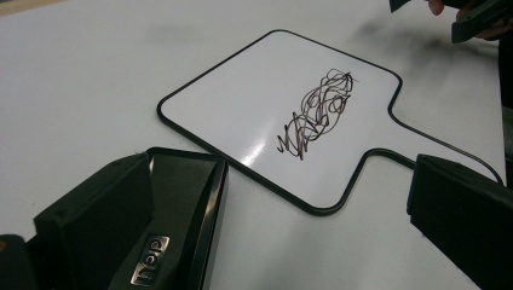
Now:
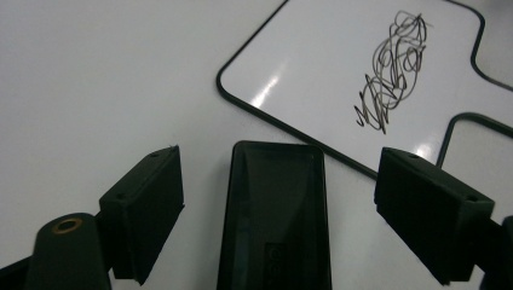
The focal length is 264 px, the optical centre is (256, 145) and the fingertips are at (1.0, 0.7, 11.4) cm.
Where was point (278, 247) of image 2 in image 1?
[159, 239]
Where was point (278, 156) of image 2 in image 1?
[183, 160]
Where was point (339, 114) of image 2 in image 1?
[262, 141]
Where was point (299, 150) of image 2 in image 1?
[204, 158]
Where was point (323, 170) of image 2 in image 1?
[222, 176]
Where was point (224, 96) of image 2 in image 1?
[162, 120]
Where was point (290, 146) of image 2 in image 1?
[197, 154]
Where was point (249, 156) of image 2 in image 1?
[156, 159]
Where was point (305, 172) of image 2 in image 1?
[205, 174]
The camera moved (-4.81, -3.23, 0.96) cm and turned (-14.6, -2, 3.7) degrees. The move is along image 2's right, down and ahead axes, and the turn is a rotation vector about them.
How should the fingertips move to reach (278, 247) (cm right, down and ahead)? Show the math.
In image 1: (159, 239)
Lens distortion: small
Corrected for the turn = (159, 239) rotated by (14.6, 2, -3.7) degrees = (178, 173)
Parallax in x = 178 - 278 = -100 px
Pixels from centre = 178 - 256 = -78 px
Depth = (focal length * move right - pixels from centre * move ahead) / parallax = (264 * (-4.81) - (-78) * 0.96) / (-100) = (-1269.84 - (-74.88)) / (-100) = -1194.96 / (-100) = 11.9 cm
Right of the camera = (x - centre x) * depth / focal length = (278 - 256) * 11.9 / 264 = 1.0 cm
Down from the camera = (y - centre y) * depth / focal length = (247 - 145) * 11.9 / 264 = 4.6 cm
From the fingertips = (right, down, depth) - fingertips = (1.0, 4.6, 11.9) - (1.0, 0.7, 11.4) = (0.0, 3.9, 0.5) cm
Between the fingers? no
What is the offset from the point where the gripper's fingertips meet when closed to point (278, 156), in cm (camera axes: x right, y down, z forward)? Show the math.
In image 1: (183, 160)
Lens distortion: small
Corrected for the turn = (183, 160) rotated by (14.6, 2, -3.7) degrees = (191, 97)
Parallax in x = 191 - 278 = -87 px
Pixels from centre = 191 - 256 = -65 px
Depth = (focal length * move right - pixels from centre * move ahead) / parallax = (264 * (-4.81) - (-65) * 0.96) / (-87) = (-1269.84 - (-62.4)) / (-87) = -1207.44 / (-87) = 13.9 cm
Right of the camera = (x - centre x) * depth / focal length = (278 - 256) * 13.9 / 264 = 1.2 cm
Down from the camera = (y - centre y) * depth / focal length = (156 - 145) * 13.9 / 264 = 0.6 cm
From the fingertips = (right, down, depth) - fingertips = (1.2, 0.6, 13.9) - (1.0, 0.7, 11.4) = (0.2, -0.1, 2.5) cm
Between the fingers? no
